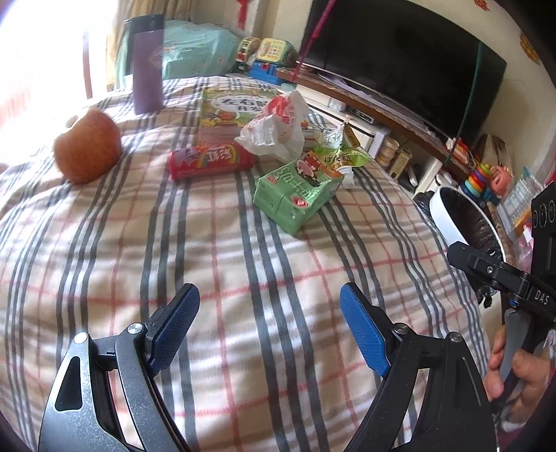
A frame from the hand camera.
- Which is farther away in this picture, the surface at <330, 190> or the surface at <316, 310>?
- The surface at <330, 190>.
- Find the depth of the surface at <142, 392>. No need to be exact.
- 4 centimeters.
- Along the viewing direction, how far away is the surface at <320, 238>? No need to be exact.
- 19 centimeters.
